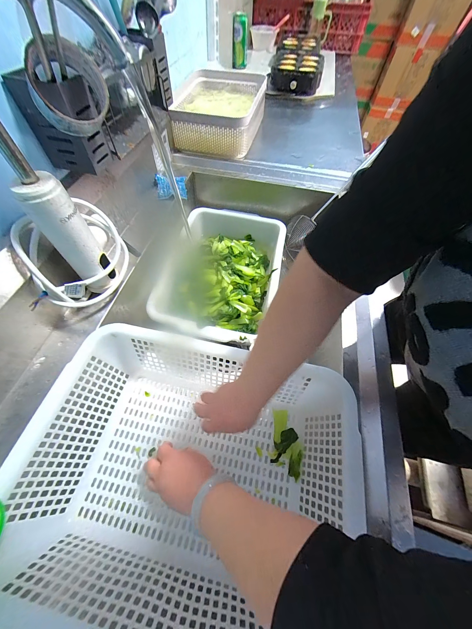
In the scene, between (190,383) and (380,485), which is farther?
(190,383)

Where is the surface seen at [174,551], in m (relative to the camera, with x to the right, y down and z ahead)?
(-0.092, 0.356, 0.343)

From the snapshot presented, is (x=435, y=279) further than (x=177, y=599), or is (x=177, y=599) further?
(x=177, y=599)

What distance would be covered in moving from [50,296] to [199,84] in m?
1.105

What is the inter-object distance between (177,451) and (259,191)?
2.360 ft

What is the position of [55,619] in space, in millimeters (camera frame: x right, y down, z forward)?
(-186, 314, 235)

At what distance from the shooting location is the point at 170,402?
45.6cm

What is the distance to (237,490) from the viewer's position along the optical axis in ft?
0.916

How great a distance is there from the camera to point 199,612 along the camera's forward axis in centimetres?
27.3

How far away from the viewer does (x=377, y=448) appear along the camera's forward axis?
0.312m

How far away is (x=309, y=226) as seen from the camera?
68.4cm

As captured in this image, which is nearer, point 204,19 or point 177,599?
point 177,599

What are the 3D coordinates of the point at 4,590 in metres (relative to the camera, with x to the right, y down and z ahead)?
(-0.253, 0.302, 0.250)

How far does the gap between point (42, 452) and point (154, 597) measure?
235mm

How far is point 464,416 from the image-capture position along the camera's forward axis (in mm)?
191

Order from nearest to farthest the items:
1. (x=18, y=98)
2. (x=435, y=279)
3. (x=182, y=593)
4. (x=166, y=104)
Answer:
(x=435, y=279), (x=182, y=593), (x=18, y=98), (x=166, y=104)

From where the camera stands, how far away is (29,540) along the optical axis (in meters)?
0.312

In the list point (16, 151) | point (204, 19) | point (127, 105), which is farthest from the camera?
point (204, 19)

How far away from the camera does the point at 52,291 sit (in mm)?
359

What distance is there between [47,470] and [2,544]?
80 mm

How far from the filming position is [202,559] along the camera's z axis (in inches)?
13.35

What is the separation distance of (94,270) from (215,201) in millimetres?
527

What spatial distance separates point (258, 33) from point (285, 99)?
4.606ft
